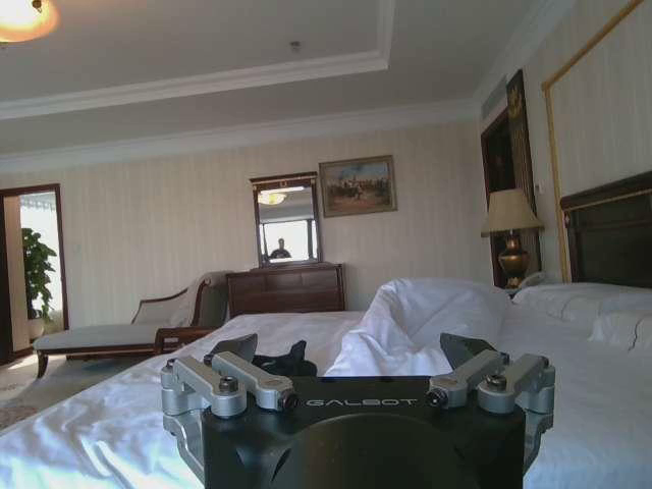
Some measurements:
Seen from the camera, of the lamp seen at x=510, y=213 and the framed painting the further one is the framed painting.
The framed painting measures 0.75 metres across.
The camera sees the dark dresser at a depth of 3.84 metres.
